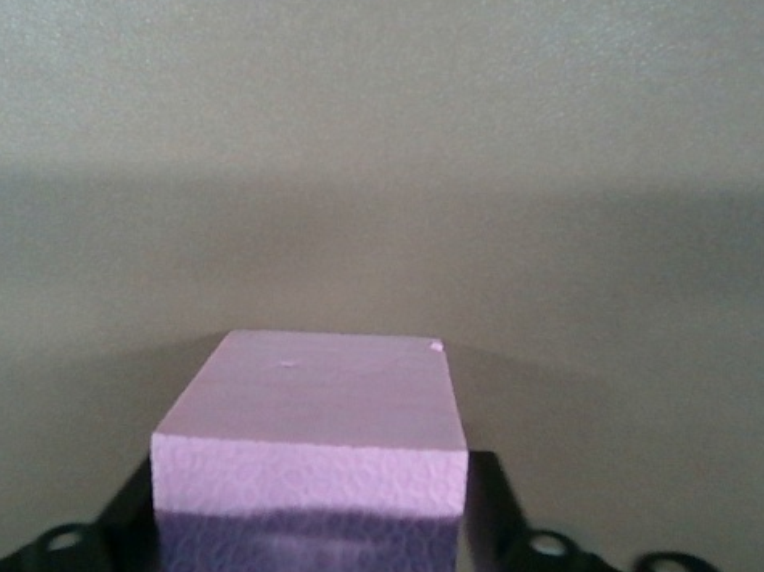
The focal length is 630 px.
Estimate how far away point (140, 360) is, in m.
0.177
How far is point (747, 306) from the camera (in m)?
0.170
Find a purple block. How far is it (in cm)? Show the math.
Position in the image: (311, 449)
Endpoints: (155, 484), (464, 484)
Size in the image = 464 − 155 = 309 px
Real size ≈ 5.8 cm
Depth = focal length × real size ÷ size in the image = 630 × 5.8 ÷ 309 = 11.8 cm
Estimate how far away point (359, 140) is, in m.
0.162
